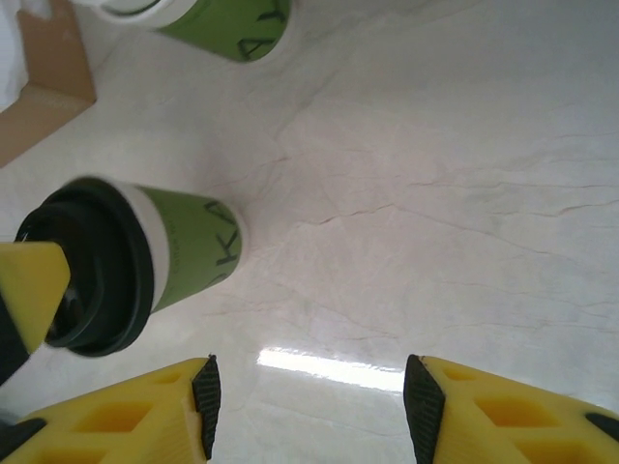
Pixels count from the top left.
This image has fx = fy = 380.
Q1. Estimate the distance from the camera to the coffee cup at <193, 256>. [mm] Leave out the unit.
A1. 220

Q2. Give an estimate of the distance between the coffee cup at <193, 256> and the spot at pixel <374, 134>. [mm] Leave out the unit.
A2. 135

Q3. Checking: how far is the spot at pixel <458, 318> from my camera right now (mm)? Leave out the unit.
A3. 229

Q4. What's the distance from my viewpoint to the spot at pixel <152, 348> (mm)? Leave out the unit.
A4. 340

Q5. Find the distance between the spot at pixel <97, 414> and the camera. [mm] Leave out the unit.
A5. 68

Q6. How distant is the spot at pixel <97, 414> from the spot at pixel <458, 318> (mm)? Leave out the unit.
A6. 209

Q7. What depth would a depth sensor at the camera report for the spot at pixel <352, 27> (mm)? Leave out the unit.
A7. 244

Q8. Is the spot at pixel <191, 16> nearer to the camera than the spot at pixel <374, 134>, or the other way round?
A8. spot at pixel <191, 16>

